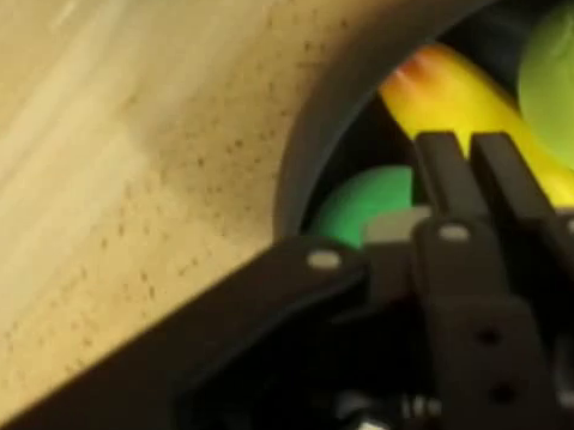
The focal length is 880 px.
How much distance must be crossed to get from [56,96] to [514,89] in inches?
5.75

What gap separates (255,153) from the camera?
0.962 feet

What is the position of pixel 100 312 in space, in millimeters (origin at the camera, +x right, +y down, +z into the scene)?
(-63, 33, 306)

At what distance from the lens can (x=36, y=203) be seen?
0.281 meters

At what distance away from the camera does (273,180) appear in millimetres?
300

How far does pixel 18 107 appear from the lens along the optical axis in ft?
0.871

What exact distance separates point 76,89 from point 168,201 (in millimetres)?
49

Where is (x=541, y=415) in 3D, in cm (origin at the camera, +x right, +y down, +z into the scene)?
(2.4, 1.9, 8.3)

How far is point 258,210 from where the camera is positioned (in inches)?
11.96

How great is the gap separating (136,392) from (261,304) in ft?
0.067

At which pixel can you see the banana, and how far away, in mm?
(452,98), 254 mm

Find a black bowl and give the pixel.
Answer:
(339, 98)

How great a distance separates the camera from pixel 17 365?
30.8cm

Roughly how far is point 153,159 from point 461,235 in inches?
6.95

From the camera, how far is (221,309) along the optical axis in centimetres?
10.8

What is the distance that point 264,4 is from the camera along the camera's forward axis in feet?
0.882
